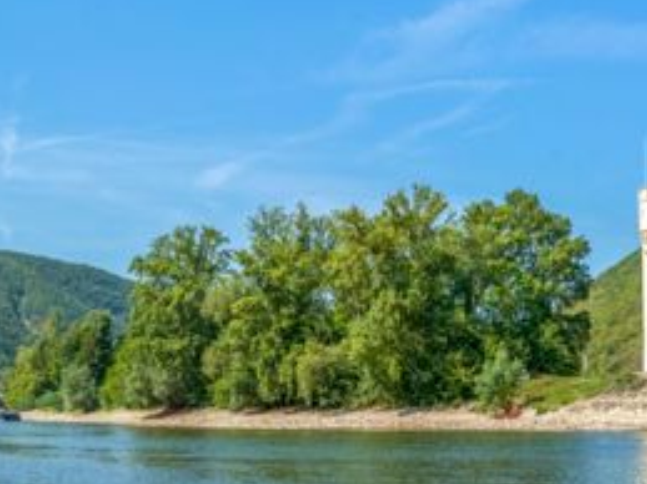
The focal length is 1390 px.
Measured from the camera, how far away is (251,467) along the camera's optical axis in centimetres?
5356

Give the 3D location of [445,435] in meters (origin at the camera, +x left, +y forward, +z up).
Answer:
(-6.99, 79.07, -11.12)

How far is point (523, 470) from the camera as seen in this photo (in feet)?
164

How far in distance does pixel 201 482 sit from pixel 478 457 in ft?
50.4

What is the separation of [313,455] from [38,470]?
1256cm

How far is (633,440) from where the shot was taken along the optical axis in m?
69.0

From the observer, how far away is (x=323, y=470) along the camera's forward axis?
5199 cm

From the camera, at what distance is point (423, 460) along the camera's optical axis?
186 feet

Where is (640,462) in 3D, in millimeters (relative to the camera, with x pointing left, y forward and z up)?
(-12433, 53366, -8705)

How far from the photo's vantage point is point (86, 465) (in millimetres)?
57265

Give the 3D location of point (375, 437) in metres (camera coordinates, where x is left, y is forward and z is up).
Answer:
(-2.93, 77.47, -10.98)

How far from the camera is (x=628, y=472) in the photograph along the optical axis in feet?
160

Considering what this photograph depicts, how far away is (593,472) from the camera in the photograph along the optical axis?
48.5 metres

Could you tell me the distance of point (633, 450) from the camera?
61.0 metres

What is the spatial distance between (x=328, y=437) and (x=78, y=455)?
59.1ft
